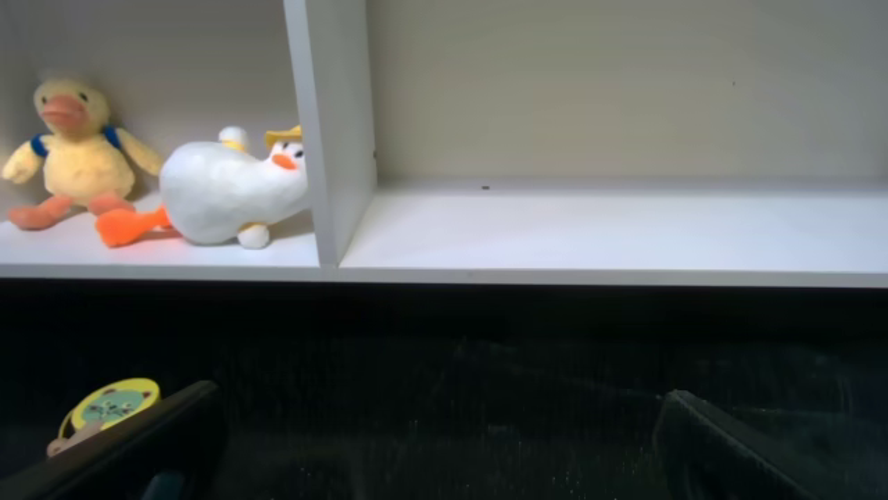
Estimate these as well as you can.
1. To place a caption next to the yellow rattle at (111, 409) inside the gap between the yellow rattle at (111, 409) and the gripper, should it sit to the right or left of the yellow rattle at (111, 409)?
right
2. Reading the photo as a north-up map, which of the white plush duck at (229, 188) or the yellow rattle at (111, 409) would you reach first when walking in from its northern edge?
the white plush duck
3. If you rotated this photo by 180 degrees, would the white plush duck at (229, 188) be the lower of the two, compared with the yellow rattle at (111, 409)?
yes
